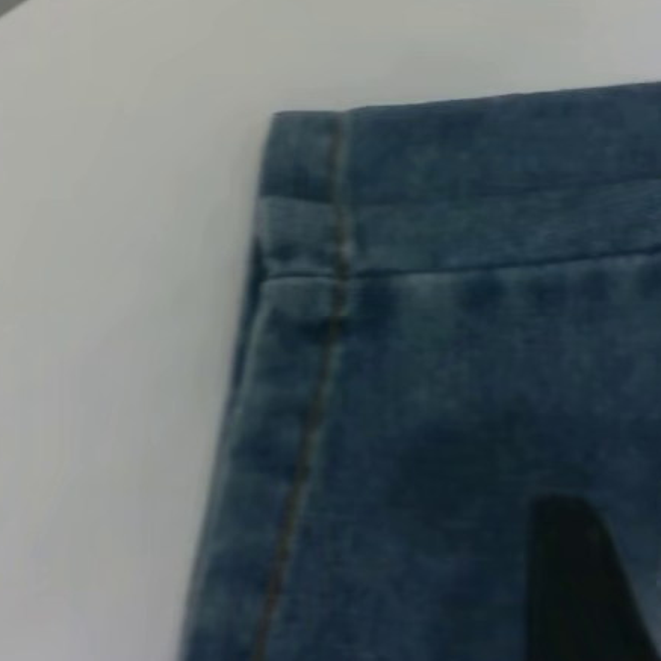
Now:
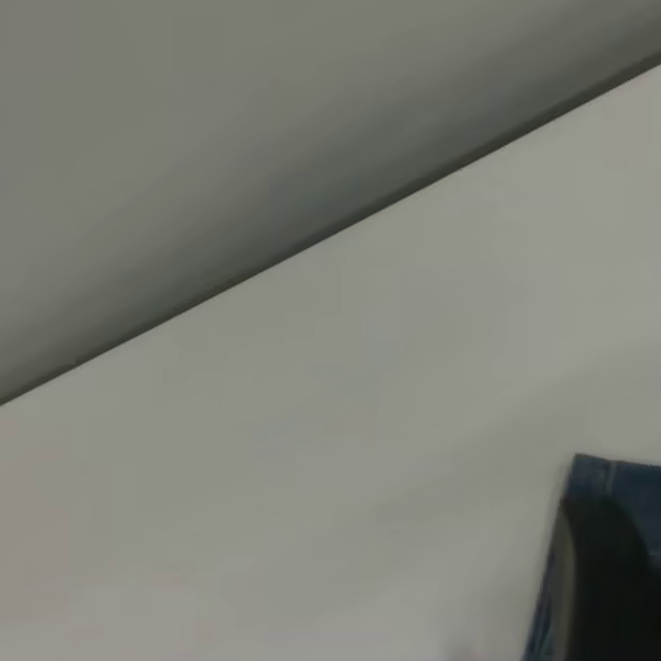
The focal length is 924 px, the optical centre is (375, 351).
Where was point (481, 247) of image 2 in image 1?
out of view
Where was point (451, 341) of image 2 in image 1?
out of view
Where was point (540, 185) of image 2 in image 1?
out of view
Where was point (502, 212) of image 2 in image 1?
out of view
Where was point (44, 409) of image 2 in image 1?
out of view
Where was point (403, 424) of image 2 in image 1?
out of view
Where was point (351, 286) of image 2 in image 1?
out of view
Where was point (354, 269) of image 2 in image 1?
out of view
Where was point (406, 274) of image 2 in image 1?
out of view
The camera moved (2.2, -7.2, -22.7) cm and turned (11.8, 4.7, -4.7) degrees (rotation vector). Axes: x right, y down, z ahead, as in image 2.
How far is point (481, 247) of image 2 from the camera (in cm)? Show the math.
Match in image 1: out of view, so can't triangulate
Depth ≈ 44.8 cm
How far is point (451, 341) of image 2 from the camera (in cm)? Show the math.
Match in image 1: out of view, so can't triangulate
Depth ≈ 43.0 cm
